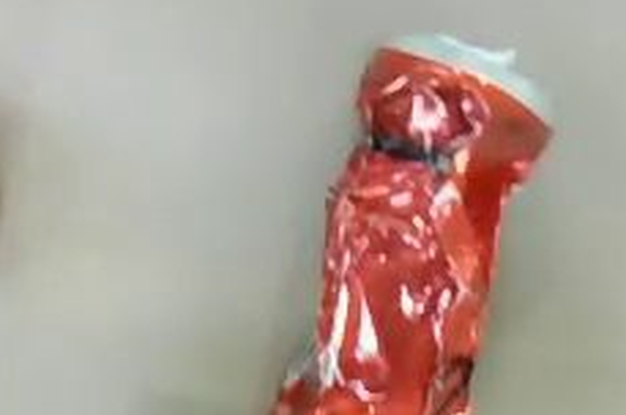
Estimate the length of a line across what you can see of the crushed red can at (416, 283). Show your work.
Actual span ≈ 4.4 cm
Edge pixels: (324, 258), (487, 303)
Span in the image = sqrt((487 - 324)^2 + (303 - 258)^2) = 169 px
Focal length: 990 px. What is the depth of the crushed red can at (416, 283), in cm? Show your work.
Distance from the camera = focal length * actual span / span in the image = 990 * 4.4 / 169 = 25.8 cm
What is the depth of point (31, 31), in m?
0.27
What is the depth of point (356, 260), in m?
0.26
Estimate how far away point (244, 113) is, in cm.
28.3
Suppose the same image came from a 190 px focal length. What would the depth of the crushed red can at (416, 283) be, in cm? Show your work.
Distance from the camera = focal length * actual span / span in the image = 190 * 4.4 / 169 = 4.9 cm
